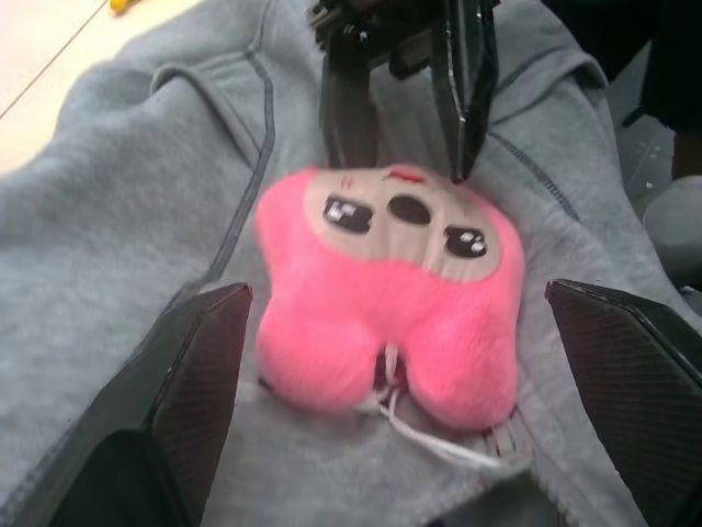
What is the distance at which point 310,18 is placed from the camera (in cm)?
15.9

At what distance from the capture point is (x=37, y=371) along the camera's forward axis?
4.13 inches

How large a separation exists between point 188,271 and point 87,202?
3.7 cm

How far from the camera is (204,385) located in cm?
7.1

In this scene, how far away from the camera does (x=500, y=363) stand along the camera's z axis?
115mm

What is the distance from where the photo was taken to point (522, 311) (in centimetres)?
14.5

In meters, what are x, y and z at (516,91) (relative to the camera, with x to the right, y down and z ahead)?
(0.087, -0.091, 0.227)

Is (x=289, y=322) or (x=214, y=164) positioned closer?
(x=289, y=322)

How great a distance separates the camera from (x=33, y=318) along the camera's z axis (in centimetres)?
11.4

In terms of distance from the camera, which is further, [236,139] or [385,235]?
[236,139]

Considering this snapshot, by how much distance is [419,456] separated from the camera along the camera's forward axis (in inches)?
4.44

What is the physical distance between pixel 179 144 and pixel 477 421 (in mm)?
142

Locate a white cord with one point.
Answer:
(441, 446)

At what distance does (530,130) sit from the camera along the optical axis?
209 millimetres

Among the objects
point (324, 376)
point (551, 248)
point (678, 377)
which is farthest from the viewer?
point (551, 248)

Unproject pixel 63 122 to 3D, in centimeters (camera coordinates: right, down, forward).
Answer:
(-11.4, -5.6, 16.9)

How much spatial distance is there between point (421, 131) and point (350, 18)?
7.1 cm

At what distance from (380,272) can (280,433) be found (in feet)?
0.17
